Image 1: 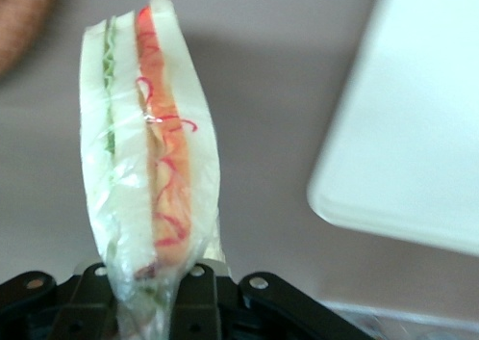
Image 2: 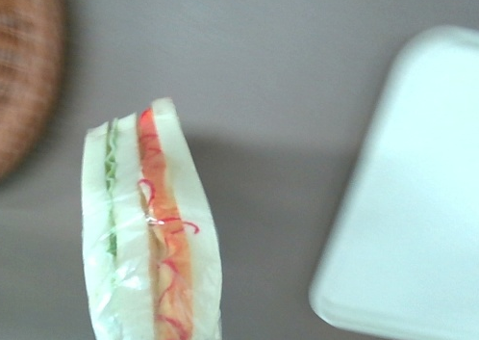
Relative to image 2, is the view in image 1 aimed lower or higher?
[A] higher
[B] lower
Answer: B
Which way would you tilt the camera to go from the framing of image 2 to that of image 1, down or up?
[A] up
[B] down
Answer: B
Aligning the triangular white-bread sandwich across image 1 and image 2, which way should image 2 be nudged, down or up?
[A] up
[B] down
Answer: A
